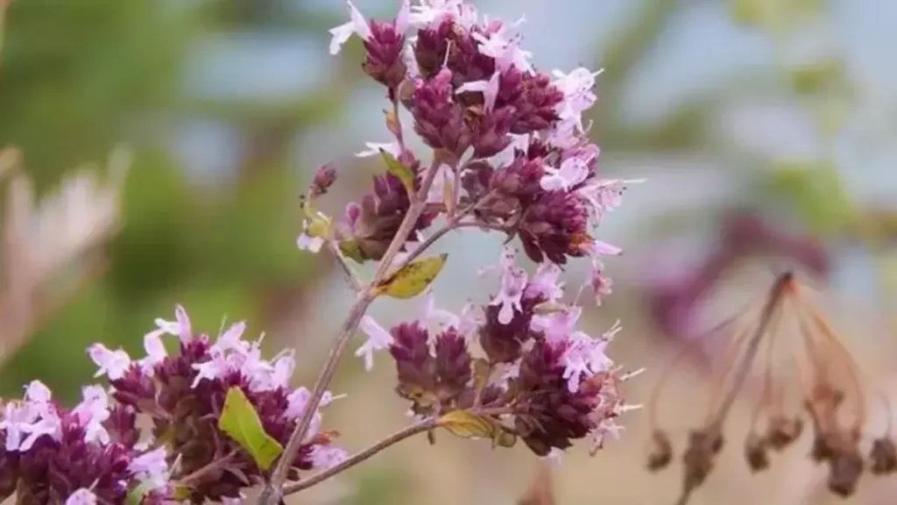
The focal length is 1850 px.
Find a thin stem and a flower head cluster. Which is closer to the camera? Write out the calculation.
Thin stem: pixel (752, 348), depth ≈ 23.1 cm
Flower head cluster: pixel (511, 363), depth ≈ 17.8 cm
Comparison: 17.8 < 23.1
Closer: flower head cluster
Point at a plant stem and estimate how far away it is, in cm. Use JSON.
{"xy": [361, 456], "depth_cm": 16.4}
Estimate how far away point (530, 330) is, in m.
0.176
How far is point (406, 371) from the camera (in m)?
0.184
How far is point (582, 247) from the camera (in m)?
0.170
